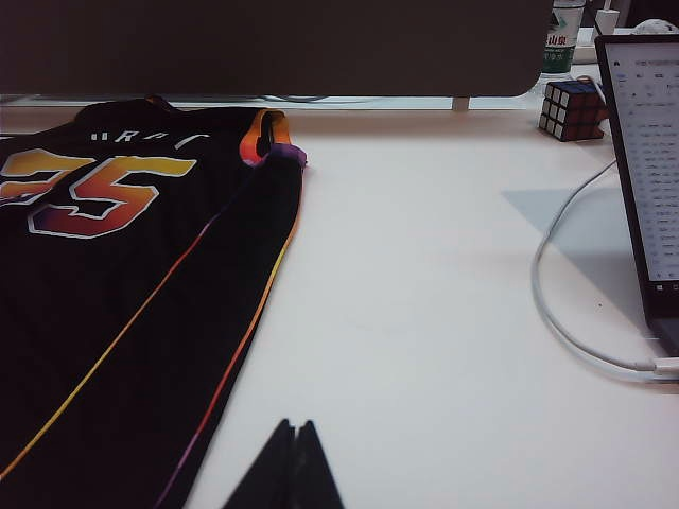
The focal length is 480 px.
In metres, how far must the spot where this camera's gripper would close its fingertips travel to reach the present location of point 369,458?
0.164

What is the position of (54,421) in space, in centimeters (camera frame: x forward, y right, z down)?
(25.9, -15.6, 9.0)

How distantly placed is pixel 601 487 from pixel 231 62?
66.3 cm

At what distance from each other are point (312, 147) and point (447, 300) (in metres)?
0.325

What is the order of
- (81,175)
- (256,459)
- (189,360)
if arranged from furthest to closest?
(81,175), (189,360), (256,459)

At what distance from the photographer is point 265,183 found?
1.632 ft

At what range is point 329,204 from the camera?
47.5cm

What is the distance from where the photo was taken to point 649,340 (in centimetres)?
31.0

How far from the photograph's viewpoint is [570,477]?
0.234 metres

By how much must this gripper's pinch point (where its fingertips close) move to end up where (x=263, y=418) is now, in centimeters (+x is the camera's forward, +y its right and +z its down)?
(16.9, -3.6, 5.3)

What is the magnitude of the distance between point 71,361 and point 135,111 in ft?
1.611

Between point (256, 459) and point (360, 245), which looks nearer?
point (256, 459)

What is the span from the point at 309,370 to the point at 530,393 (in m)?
0.129

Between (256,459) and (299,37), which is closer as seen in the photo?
(256,459)

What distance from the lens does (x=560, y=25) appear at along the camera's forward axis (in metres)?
0.687

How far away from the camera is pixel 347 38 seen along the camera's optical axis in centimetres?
65.7

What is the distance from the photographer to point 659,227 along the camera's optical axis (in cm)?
32.0

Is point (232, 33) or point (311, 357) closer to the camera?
point (311, 357)

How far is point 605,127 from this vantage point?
607 mm

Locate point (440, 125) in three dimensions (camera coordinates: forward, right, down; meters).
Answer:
(0.666, 0.131, -0.176)

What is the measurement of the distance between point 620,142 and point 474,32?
373 millimetres

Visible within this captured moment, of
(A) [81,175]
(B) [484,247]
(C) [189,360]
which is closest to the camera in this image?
(C) [189,360]

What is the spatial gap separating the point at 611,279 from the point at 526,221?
0.318ft

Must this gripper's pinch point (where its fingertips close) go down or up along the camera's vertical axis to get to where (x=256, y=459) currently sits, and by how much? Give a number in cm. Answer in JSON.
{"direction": "down", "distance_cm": 5.8}

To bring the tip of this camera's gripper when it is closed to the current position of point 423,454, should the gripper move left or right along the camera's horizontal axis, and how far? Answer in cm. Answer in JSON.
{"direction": "right", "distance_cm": 4.9}

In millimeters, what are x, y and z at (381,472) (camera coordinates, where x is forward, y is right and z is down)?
(238, 18, 108)

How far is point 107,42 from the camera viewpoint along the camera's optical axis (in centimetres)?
68.6
